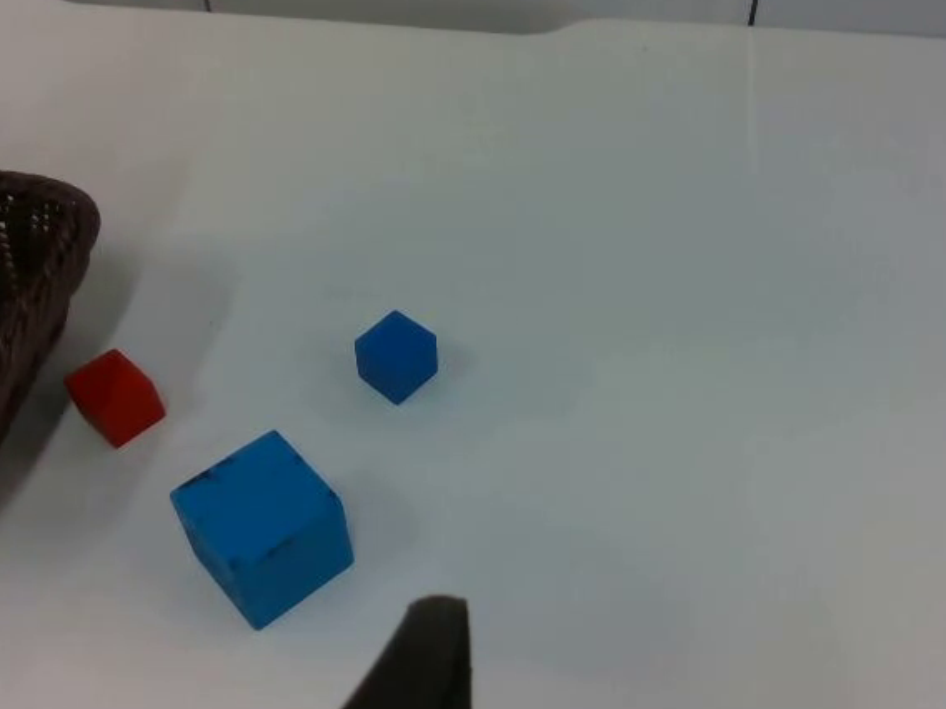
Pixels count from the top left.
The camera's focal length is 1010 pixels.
Along the camera's viewing axis, the small blue cube at (395, 356) is 19.0 inches out.
From the image, the width of the small red cube at (115, 396) is estimated at 1.3 inches.
Measured from the camera, the big blue cube at (262, 528) is 15.5 inches away.
To grasp the small blue cube at (395, 356), the gripper must open about 1.6 inches.
